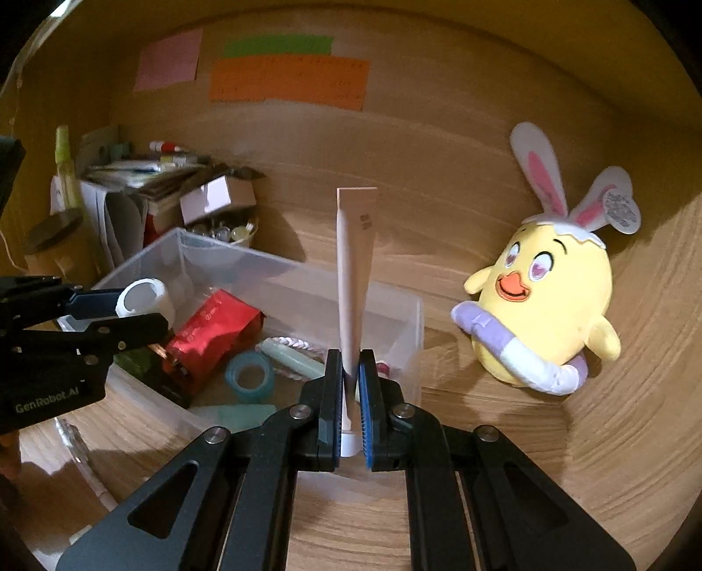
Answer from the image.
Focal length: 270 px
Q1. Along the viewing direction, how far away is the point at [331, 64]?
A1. 22.4 centimetres or so.

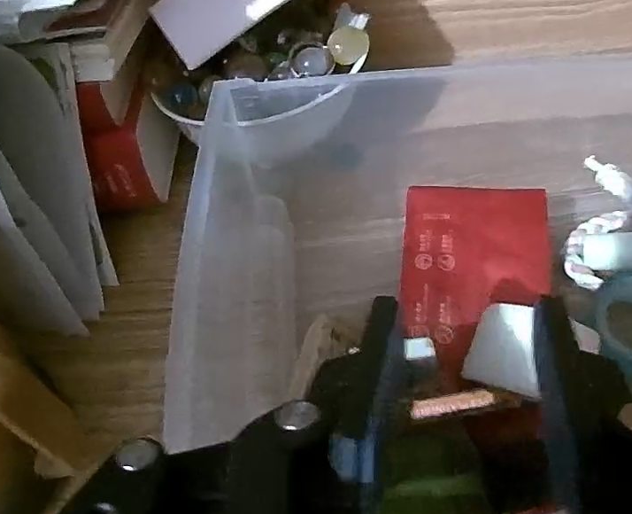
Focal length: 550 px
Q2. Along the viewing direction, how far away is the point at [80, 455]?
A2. 19.1 centimetres or so.

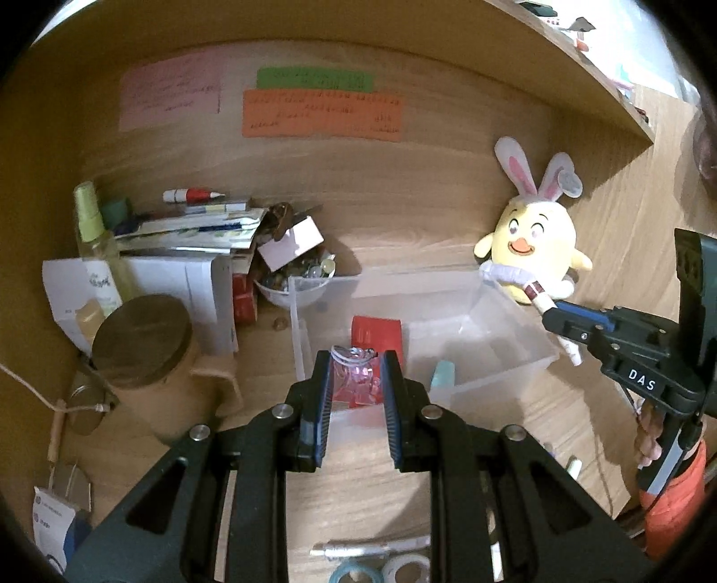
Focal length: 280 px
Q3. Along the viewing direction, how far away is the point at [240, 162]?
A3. 29.7 centimetres or so.

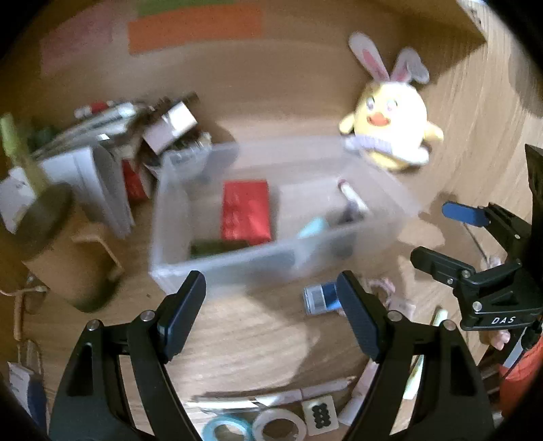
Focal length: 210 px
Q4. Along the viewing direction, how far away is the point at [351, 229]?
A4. 15.7 centimetres or so.

